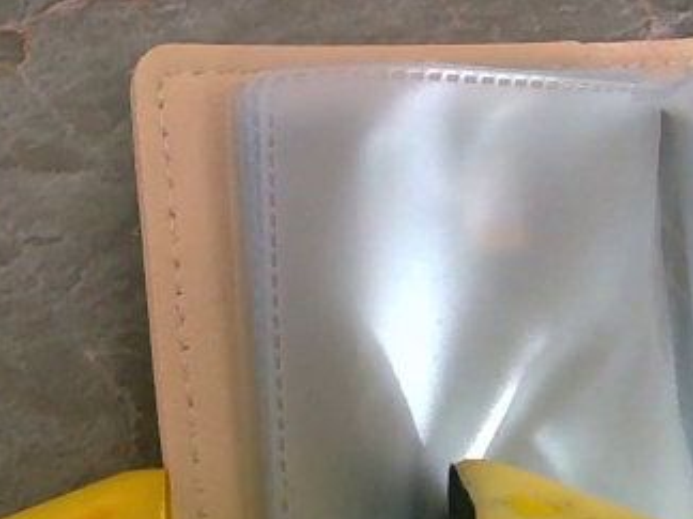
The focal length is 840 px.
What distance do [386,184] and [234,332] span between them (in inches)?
0.92

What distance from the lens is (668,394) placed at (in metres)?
0.10

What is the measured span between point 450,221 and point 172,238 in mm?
31

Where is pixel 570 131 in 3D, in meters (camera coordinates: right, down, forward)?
(0.026, -0.015, 0.100)

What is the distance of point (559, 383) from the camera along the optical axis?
9.9 cm

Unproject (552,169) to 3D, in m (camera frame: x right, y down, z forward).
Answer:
(0.024, -0.011, 0.099)

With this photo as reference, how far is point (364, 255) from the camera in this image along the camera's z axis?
9.2 cm

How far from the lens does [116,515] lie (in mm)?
81

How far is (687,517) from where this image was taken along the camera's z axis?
103mm

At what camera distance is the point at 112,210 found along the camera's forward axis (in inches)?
3.89

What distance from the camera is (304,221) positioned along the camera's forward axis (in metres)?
0.09

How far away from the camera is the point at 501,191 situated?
0.10m

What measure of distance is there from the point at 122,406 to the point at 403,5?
0.06 metres

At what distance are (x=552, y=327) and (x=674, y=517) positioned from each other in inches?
1.08

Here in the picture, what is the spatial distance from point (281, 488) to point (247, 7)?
0.188 ft

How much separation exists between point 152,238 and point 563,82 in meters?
0.05

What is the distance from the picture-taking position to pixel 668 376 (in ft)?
0.34

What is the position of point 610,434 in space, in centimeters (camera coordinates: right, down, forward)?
(3.1, 2.0, 10.1)
